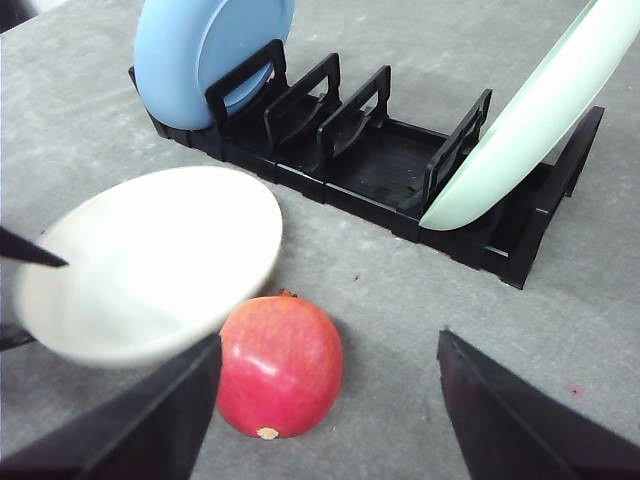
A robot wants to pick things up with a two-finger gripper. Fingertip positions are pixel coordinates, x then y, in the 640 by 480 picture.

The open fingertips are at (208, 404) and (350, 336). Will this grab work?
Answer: Yes

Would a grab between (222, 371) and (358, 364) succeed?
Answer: Yes

